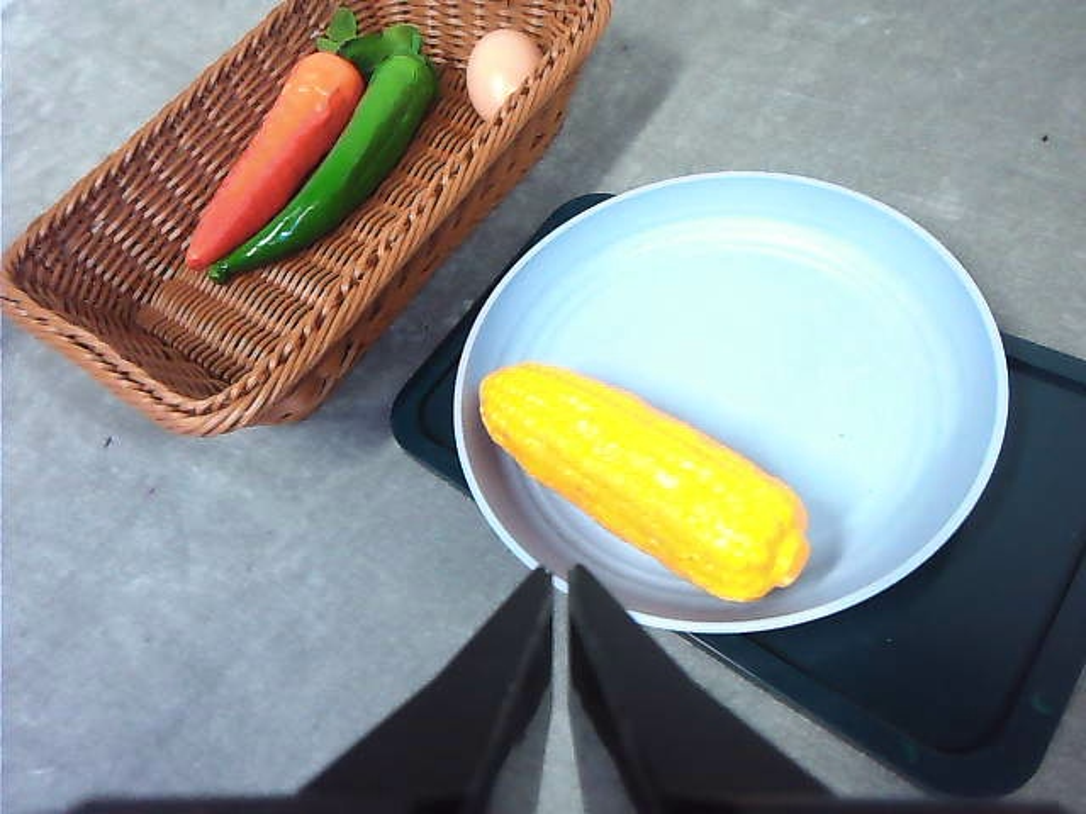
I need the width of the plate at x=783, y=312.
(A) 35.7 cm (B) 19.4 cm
(B)
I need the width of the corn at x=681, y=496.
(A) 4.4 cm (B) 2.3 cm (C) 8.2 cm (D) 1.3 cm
(A)
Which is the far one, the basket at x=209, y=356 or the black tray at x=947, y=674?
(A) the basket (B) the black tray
(A)
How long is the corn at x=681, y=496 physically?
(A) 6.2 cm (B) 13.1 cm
(B)
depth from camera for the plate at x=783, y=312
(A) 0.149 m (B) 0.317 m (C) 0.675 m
(B)
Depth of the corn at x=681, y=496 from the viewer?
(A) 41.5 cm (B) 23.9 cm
(B)
